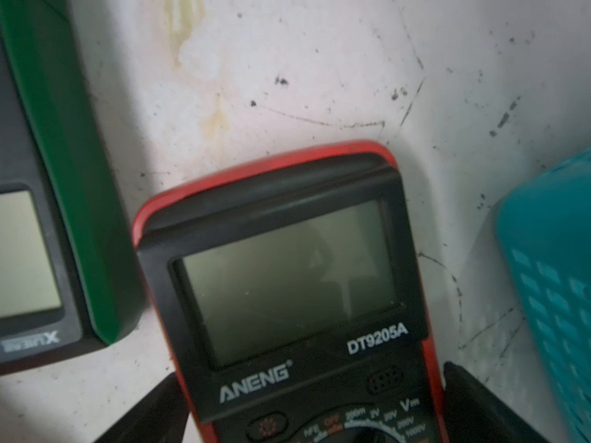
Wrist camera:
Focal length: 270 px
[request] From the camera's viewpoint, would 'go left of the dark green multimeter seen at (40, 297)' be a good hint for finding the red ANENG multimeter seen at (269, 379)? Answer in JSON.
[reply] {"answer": "no"}
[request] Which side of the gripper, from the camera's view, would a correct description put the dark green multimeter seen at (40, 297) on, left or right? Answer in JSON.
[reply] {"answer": "left"}
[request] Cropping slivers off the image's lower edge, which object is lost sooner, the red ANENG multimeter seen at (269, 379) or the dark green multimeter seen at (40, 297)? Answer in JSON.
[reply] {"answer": "the red ANENG multimeter"}
